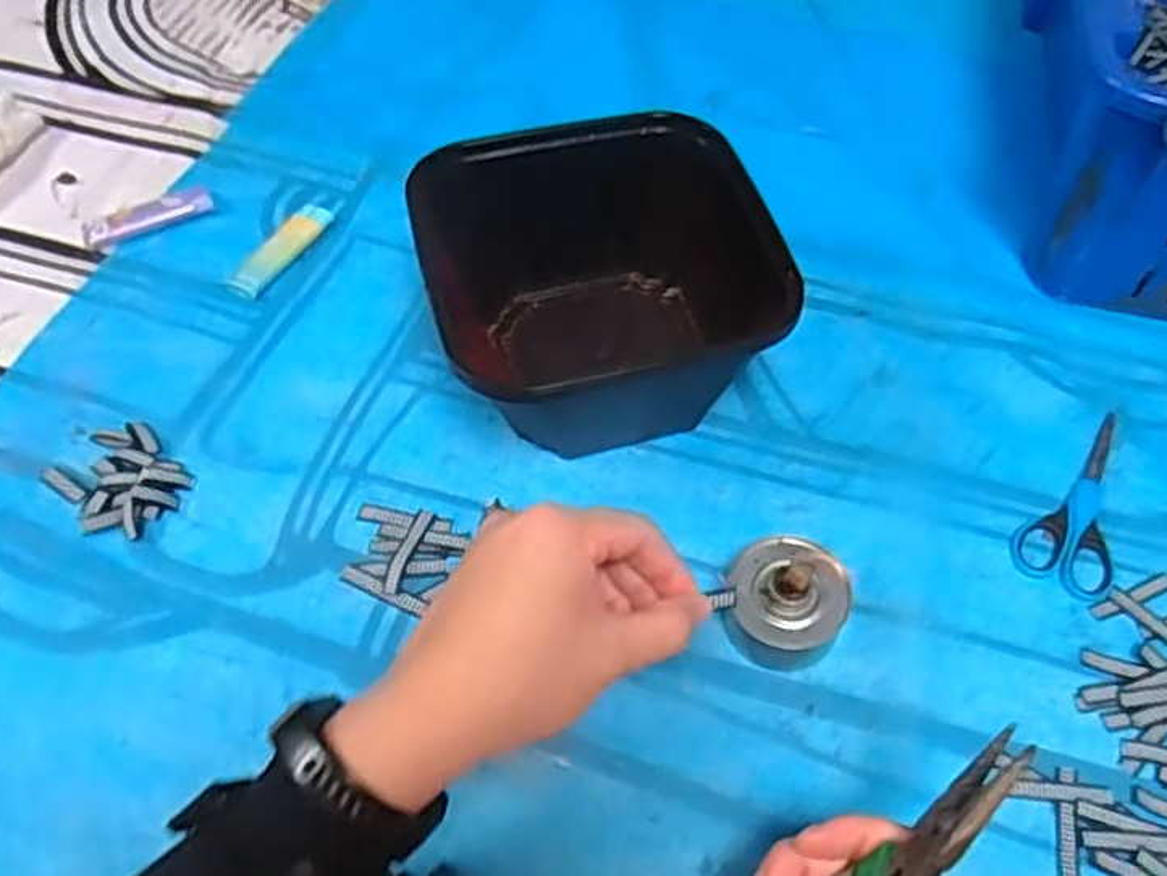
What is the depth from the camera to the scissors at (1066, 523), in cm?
54.4
